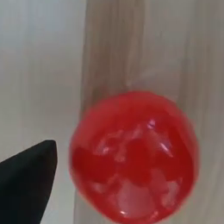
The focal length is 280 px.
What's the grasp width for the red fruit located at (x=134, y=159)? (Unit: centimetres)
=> The physical width of the red fruit located at (x=134, y=159) comes out to 4.8cm.
